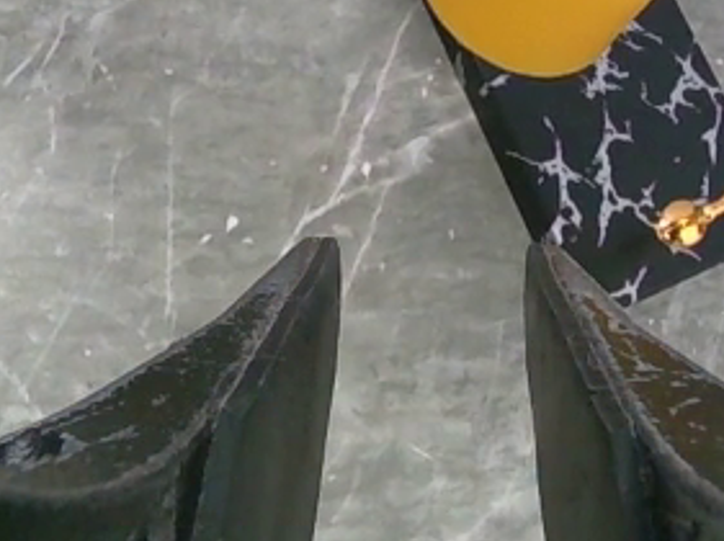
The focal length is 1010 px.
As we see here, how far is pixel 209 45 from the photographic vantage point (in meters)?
0.442

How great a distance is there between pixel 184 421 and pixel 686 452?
0.040m

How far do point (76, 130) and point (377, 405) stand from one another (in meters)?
0.166

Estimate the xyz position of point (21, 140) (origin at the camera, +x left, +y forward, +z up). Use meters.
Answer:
(0.133, 0.404, 0.052)

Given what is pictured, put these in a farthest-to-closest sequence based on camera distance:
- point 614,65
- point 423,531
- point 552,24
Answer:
point 614,65 > point 423,531 > point 552,24

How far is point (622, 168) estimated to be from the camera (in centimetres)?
47.7

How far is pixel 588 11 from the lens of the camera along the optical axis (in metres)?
0.314

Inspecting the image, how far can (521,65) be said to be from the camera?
0.348 m

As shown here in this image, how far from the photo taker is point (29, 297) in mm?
390

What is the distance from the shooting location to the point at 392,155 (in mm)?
459

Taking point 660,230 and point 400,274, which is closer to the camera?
point 400,274

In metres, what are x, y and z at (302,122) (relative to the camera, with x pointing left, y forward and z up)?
(0.026, 0.447, 0.066)

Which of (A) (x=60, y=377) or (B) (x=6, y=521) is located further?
(A) (x=60, y=377)

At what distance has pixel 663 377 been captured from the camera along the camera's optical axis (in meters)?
0.098

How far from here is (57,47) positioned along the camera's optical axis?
41.8cm

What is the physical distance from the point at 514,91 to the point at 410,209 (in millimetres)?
77

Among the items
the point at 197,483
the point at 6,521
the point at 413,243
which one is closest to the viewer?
the point at 6,521

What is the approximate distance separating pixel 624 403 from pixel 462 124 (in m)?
0.393

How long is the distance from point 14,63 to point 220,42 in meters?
0.086

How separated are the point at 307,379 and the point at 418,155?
34.7 cm

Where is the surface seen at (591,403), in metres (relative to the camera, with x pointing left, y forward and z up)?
(-0.022, 0.098, -0.013)

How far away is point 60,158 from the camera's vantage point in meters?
0.407

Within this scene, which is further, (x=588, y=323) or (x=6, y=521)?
(x=588, y=323)
